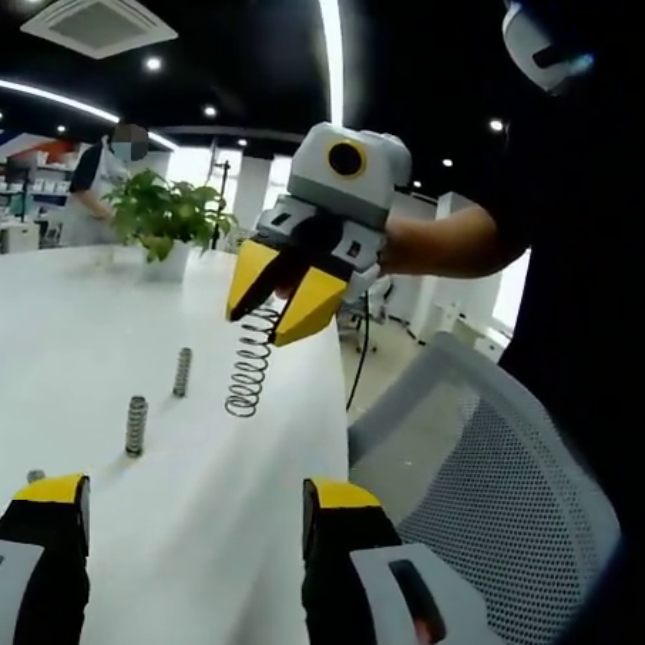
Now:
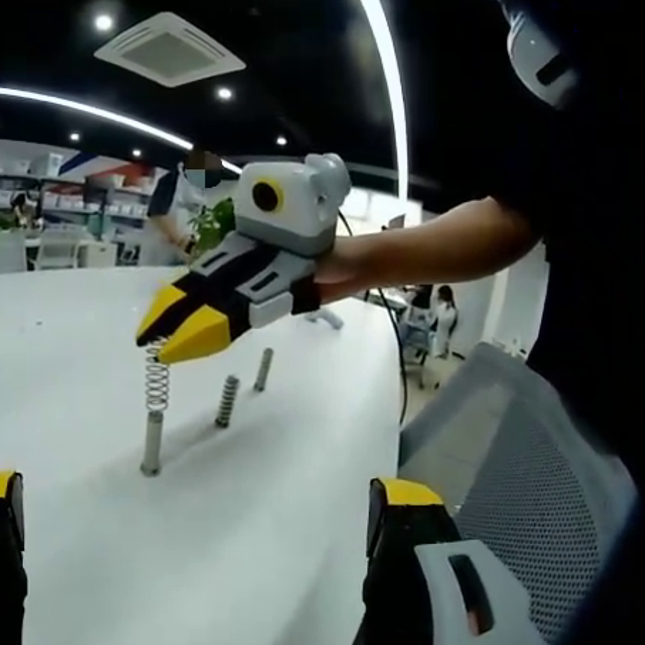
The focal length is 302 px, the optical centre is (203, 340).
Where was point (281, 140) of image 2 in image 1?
[210, 110]
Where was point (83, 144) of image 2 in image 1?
[6, 123]
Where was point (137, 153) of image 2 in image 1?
[61, 128]
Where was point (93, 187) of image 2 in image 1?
[15, 166]
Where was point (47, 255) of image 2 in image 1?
out of view
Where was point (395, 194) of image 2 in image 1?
hidden
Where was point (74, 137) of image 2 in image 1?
out of view
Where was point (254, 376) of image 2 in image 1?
[173, 376]
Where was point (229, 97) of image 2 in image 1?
[158, 67]
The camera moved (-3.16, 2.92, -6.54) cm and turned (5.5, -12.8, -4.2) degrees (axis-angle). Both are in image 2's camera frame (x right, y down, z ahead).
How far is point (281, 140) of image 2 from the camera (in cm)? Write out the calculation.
Match in image 1: (210, 110)
Lens distortion: too large to triangulate
Depth ≈ 395.3 cm
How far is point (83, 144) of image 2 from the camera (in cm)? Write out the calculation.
Match in image 1: (6, 123)
Lens distortion: too large to triangulate
Depth ≈ 420.4 cm
